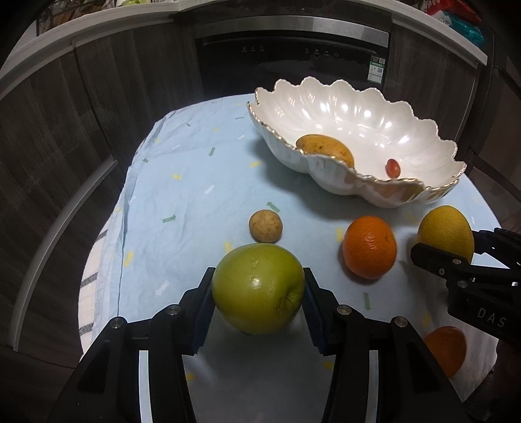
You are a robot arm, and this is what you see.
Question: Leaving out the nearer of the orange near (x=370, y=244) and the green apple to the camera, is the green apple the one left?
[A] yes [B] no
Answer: B

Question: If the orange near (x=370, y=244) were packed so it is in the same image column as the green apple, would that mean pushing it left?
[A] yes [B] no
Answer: A

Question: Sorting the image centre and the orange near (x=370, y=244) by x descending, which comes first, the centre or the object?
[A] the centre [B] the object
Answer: B

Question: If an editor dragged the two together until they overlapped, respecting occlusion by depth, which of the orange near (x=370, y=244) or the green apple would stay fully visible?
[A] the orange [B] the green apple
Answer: B

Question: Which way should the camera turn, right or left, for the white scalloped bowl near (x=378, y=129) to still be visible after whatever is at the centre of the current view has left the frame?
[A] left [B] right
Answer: B

